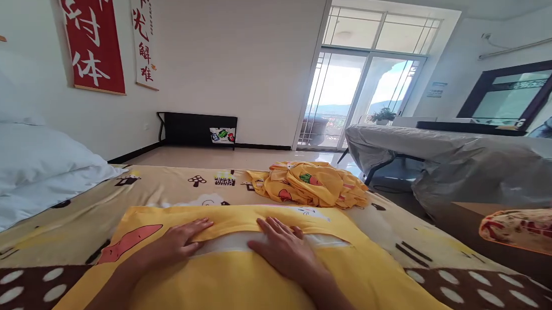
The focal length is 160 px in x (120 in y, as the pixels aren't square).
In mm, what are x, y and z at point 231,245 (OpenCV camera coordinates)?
(-91, 241, 320)

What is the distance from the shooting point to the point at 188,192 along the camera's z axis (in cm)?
61.6

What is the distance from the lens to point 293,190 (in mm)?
699

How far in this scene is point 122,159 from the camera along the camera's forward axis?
4.785ft

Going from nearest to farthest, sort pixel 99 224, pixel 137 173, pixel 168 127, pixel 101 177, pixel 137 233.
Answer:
pixel 137 233 → pixel 99 224 → pixel 101 177 → pixel 137 173 → pixel 168 127

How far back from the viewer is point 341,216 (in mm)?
536

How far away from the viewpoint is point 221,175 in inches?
32.26

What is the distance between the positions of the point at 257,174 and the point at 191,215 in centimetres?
46.8

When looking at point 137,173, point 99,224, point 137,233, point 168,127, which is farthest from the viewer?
point 168,127

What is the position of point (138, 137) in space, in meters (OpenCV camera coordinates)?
(-1.705, -0.283, 1.623)

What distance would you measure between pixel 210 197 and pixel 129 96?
5.856 feet

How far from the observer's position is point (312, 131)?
127.11 inches

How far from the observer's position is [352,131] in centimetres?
166.4

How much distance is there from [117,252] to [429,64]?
469.3 cm

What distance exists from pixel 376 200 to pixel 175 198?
836 mm

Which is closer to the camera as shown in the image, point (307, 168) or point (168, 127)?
point (307, 168)

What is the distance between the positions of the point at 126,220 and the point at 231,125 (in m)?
2.119

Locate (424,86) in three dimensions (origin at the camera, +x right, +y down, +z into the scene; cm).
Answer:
(268.3, -171.5, 340.7)

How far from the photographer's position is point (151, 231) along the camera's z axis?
337 mm

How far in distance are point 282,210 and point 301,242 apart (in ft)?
0.421

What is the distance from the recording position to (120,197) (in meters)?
0.496

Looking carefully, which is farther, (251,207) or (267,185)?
(267,185)

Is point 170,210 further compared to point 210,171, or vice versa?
point 210,171
